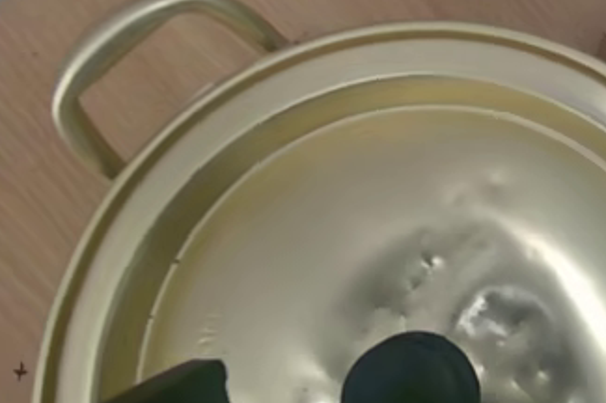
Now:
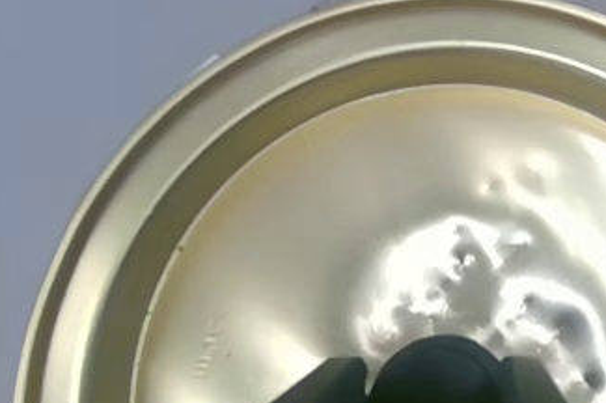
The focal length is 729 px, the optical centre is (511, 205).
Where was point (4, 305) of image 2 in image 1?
out of view
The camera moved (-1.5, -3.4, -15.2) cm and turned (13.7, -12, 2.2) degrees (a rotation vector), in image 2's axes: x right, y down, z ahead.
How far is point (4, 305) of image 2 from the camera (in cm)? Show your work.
In image 1: out of view, so can't triangulate
Estimated depth ≈ 31.5 cm
